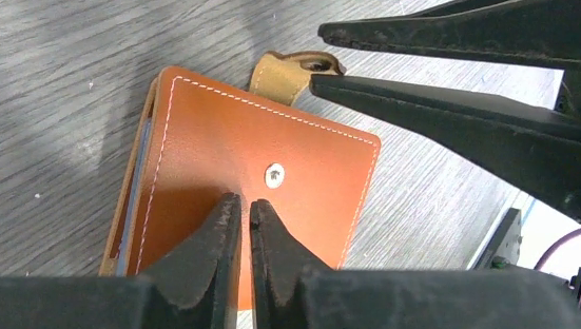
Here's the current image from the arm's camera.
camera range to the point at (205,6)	14.6 centimeters
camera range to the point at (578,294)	40.1 centimeters
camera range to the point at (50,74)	11.1 centimeters
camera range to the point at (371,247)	26.8 centimeters
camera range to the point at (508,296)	3.5 centimeters
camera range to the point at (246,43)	16.3 centimeters
